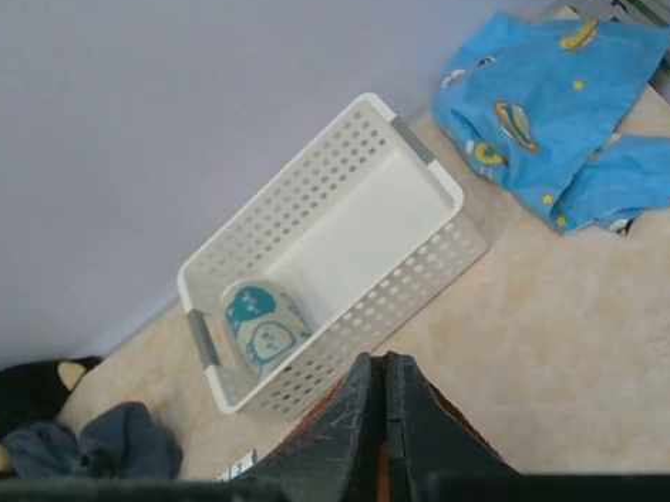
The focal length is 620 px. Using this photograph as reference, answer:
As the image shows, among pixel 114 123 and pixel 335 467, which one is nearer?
pixel 335 467

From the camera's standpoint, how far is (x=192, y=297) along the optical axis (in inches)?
26.58

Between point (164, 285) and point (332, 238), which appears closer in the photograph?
point (332, 238)

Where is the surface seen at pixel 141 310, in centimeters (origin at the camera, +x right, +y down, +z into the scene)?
(-25.7, 8.1, 85.8)

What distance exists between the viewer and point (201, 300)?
0.676m

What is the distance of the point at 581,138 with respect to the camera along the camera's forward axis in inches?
21.43

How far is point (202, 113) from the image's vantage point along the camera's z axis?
0.676 meters

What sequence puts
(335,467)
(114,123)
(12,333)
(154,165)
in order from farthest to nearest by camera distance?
(12,333), (154,165), (114,123), (335,467)

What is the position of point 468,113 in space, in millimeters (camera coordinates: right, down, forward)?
(127, -130, 574)

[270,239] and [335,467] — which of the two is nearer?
[335,467]

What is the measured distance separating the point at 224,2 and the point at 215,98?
0.341ft

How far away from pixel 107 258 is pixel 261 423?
0.298 m

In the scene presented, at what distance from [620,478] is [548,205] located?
0.520 metres

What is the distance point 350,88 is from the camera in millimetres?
701

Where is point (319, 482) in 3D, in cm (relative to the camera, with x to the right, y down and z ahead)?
(-0.2, 2.8, 7.4)

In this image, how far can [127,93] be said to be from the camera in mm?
640

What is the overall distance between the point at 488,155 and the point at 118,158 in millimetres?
391

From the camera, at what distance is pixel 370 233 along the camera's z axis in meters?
0.666

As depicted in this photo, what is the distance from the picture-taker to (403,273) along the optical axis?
1.750 ft

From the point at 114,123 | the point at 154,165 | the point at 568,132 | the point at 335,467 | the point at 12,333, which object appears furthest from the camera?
the point at 12,333

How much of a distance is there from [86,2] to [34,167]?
7.51 inches

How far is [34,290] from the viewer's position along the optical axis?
2.612 feet

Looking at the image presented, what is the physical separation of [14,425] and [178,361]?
0.760ft
